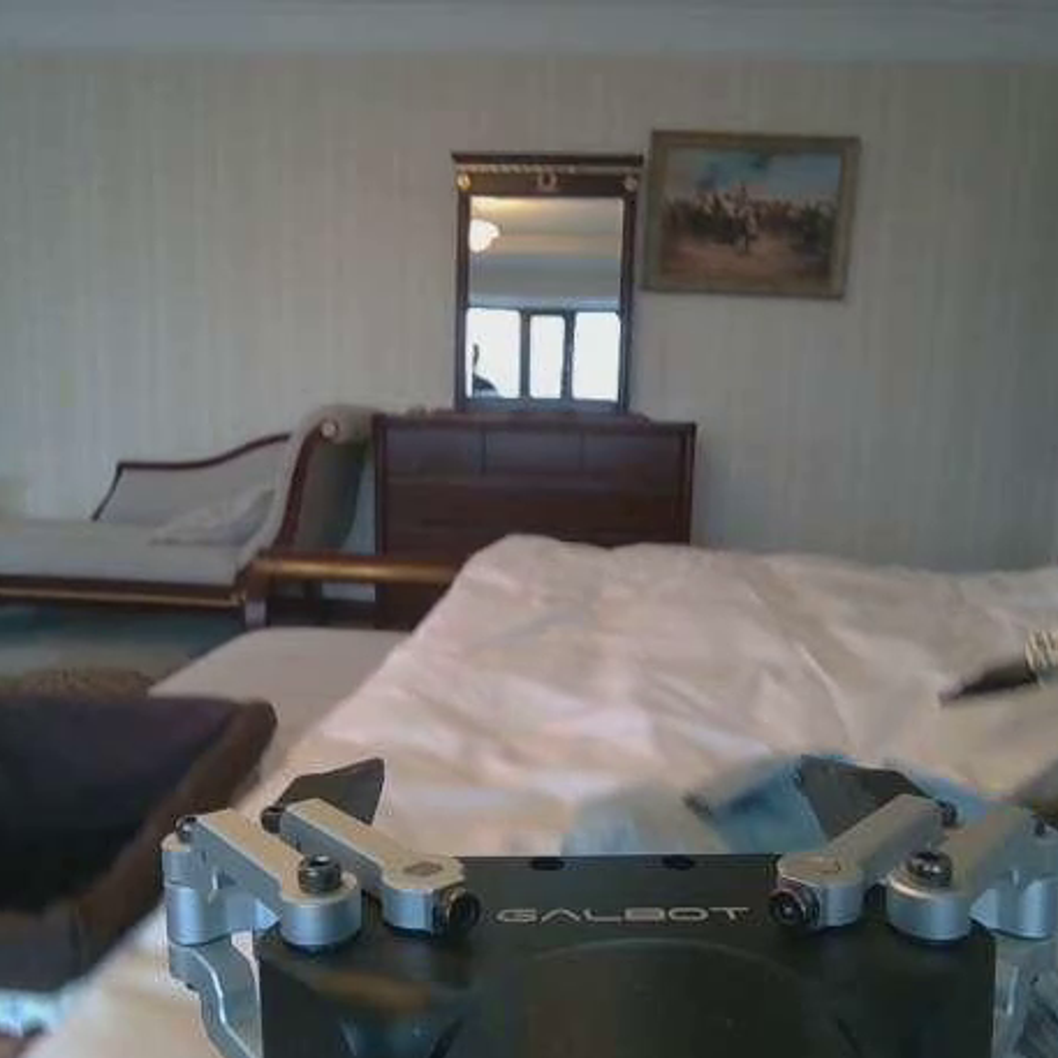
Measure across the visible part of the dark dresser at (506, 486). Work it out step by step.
True size: about 112.6 cm
Opposite edges: (376, 486), (691, 486)
Size in pixels = 691 - 376 = 315 px
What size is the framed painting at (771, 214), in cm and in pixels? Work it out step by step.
True size: about 78.8 cm
Opposite edges: (649, 210), (853, 218)
Size in pixels = sqrt((853 - 649)^2 + (218 - 210)^2) = 204 px
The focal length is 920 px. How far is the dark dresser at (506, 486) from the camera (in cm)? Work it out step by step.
Distance = focal length * true size / size in pixels = 920 * 112.6 / 315 = 328.9 cm
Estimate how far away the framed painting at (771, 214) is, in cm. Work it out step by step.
Distance = focal length * true size / size in pixels = 920 * 78.8 / 204 = 355.4 cm
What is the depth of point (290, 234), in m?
3.610
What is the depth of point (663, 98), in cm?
347.6
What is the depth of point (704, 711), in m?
0.799
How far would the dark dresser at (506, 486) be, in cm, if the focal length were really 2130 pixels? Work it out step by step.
Distance = focal length * true size / size in pixels = 2130 * 112.6 / 315 = 761.4 cm
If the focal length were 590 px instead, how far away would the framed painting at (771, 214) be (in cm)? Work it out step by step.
Distance = focal length * true size / size in pixels = 590 * 78.8 / 204 = 227.9 cm
